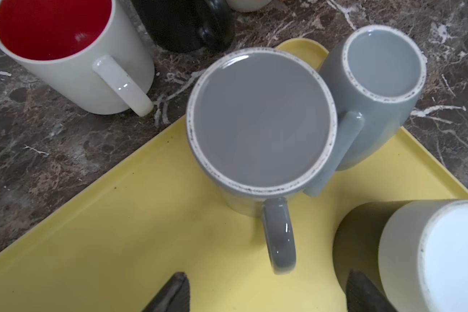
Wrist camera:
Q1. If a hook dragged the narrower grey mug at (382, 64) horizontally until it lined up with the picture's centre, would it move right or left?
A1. left

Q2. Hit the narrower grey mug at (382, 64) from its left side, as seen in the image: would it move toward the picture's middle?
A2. no

